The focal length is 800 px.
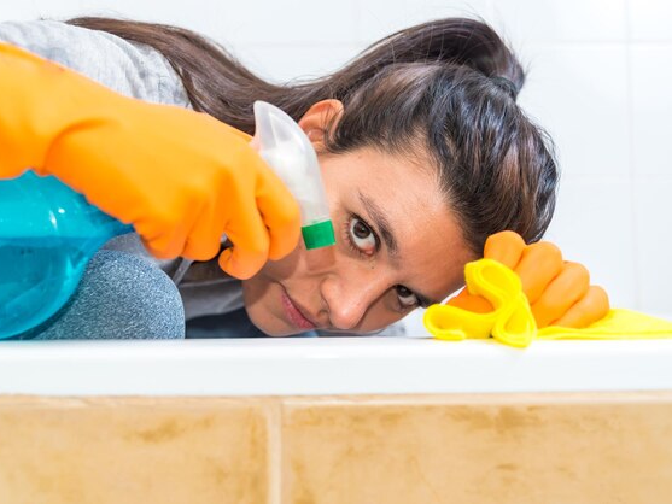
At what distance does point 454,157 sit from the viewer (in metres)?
0.85

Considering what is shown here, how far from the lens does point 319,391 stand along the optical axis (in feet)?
1.47

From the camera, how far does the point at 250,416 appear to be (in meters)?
0.45

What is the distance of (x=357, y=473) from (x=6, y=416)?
196mm

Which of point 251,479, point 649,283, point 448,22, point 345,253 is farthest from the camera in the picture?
point 649,283

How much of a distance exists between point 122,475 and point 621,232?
3.93ft

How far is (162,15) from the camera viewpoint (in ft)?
4.62

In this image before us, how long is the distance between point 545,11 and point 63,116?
3.92ft

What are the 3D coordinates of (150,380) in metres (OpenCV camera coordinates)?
(-0.10, 0.07, 0.44)

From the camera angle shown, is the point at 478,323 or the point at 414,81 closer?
the point at 478,323

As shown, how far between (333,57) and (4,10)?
1.90 feet

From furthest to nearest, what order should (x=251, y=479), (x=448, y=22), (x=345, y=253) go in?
(x=448, y=22), (x=345, y=253), (x=251, y=479)

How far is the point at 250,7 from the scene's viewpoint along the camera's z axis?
1.42m

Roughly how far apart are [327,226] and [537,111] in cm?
95

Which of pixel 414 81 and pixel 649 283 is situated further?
pixel 649 283

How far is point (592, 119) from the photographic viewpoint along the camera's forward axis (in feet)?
4.74

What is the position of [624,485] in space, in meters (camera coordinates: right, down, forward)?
(0.17, 0.14, 0.46)

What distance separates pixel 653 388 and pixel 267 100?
0.65m

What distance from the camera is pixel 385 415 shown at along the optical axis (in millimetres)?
452

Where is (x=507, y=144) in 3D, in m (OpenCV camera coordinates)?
(0.19, -0.12, 0.89)

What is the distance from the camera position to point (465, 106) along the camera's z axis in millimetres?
887

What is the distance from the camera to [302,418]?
0.45m
